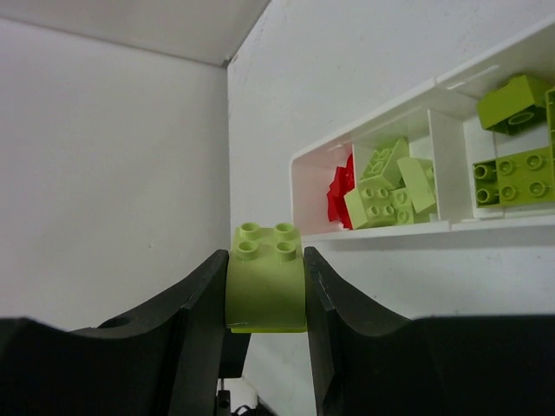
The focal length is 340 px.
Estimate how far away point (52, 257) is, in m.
0.672
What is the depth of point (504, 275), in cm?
23.4
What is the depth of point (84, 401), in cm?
4.4
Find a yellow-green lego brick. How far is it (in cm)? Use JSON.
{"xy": [525, 173], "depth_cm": 20.3}
